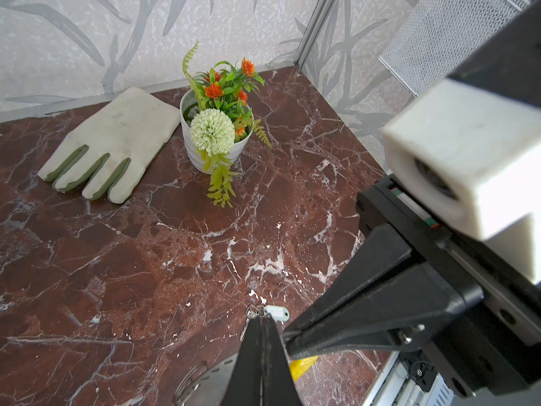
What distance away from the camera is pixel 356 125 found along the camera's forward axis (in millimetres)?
770

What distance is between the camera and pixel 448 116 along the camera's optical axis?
0.195ft

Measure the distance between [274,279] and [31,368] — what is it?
34.6 centimetres

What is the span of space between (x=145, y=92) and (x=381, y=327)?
574 millimetres

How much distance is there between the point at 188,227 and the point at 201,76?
0.244m

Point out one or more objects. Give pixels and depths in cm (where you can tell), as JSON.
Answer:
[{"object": "pale glove", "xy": [114, 140], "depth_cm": 41.4}, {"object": "white flower pot", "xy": [216, 140], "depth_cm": 32.2}, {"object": "keys", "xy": [256, 311]}, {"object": "sleeve", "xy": [304, 364]}]

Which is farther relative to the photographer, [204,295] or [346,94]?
[346,94]

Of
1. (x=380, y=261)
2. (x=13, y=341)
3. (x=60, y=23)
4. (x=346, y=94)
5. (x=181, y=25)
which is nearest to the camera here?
(x=380, y=261)

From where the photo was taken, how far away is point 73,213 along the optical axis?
355 millimetres

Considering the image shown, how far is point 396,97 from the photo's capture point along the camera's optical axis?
660 millimetres

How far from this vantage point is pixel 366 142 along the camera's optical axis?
0.766 metres

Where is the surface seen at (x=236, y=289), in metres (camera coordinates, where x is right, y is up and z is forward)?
(-0.061, -0.142, 0.396)

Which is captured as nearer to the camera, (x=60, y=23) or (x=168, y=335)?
(x=168, y=335)

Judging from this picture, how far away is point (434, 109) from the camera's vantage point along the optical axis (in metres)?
0.062

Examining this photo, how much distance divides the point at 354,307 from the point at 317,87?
0.840 metres

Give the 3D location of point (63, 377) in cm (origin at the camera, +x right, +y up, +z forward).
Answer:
(-26.1, -20.5, 27.6)

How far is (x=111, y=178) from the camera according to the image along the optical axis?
381mm

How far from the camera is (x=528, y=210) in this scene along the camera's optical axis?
0.059 meters
